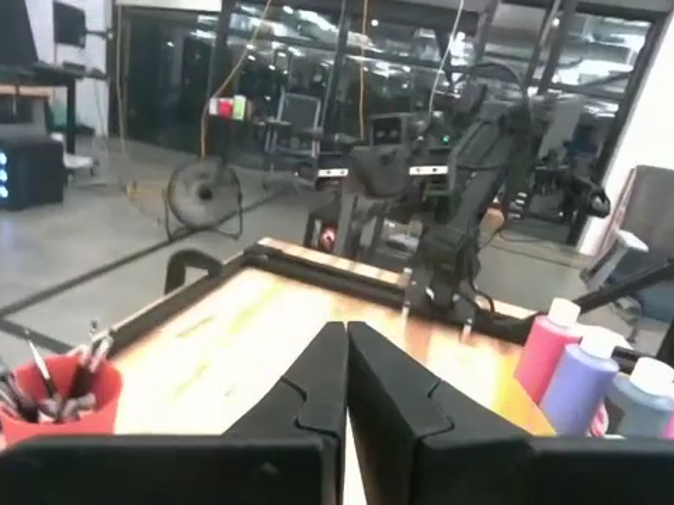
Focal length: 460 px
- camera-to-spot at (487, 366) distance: 0.69 m
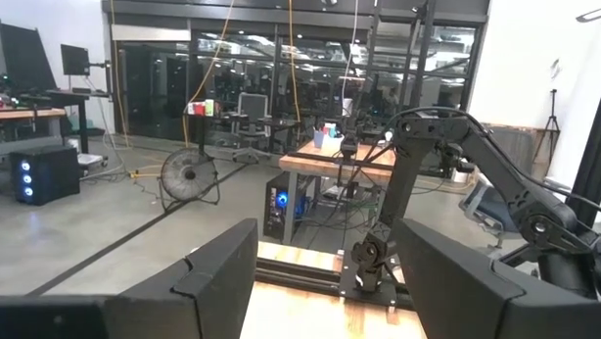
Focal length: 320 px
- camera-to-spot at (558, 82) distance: 3.94 m
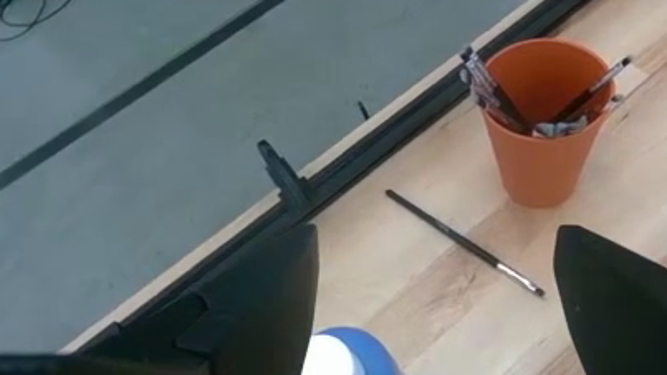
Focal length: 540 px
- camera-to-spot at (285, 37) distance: 1.89 m
